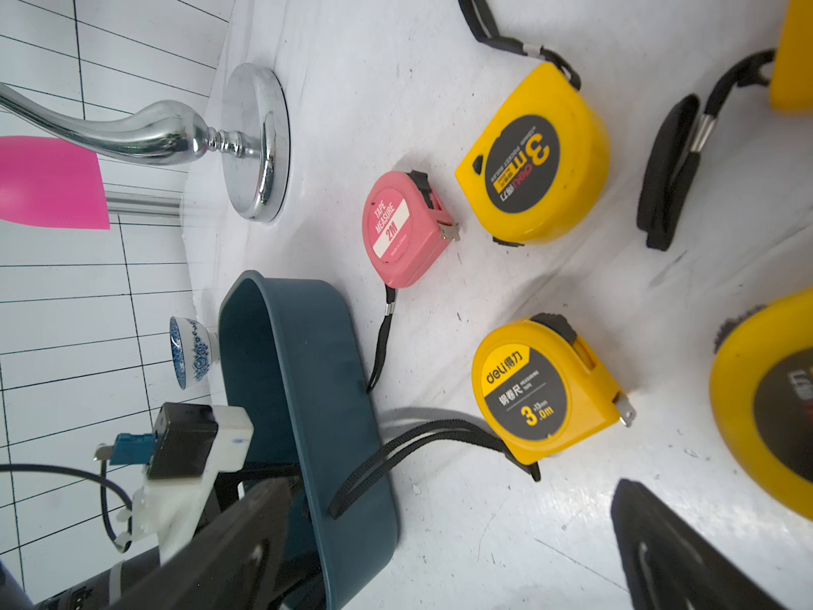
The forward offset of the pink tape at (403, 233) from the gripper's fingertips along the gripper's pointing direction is 0.13 m.
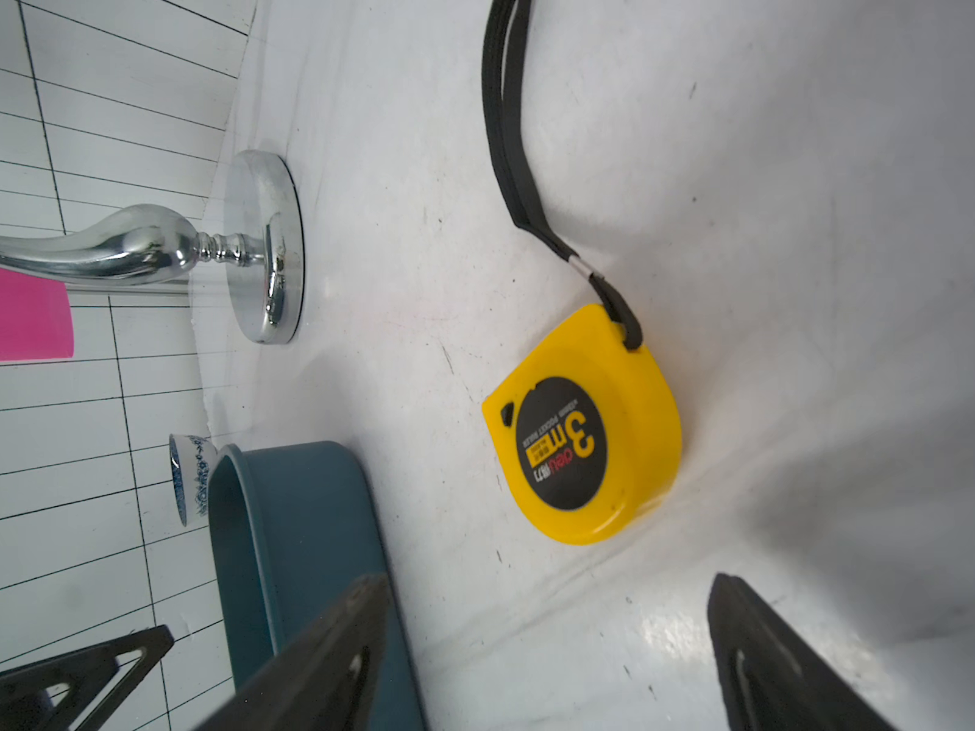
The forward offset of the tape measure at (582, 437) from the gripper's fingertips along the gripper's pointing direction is 0.03 m.
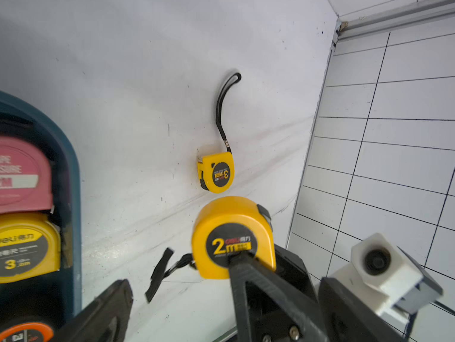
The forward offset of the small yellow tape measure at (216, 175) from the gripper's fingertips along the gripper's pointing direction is 0.19 m.
